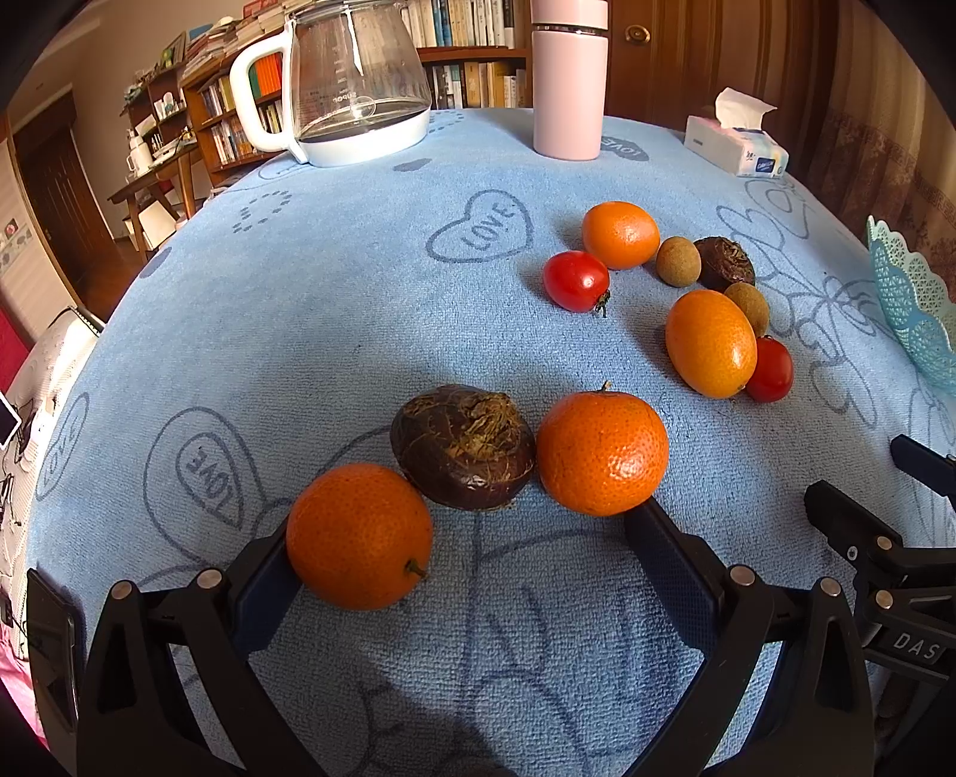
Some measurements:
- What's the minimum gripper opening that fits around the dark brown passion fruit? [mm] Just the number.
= 41
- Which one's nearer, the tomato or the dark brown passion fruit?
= dark brown passion fruit
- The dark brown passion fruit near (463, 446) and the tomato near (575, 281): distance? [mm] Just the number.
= 90
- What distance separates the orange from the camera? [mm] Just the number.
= 78
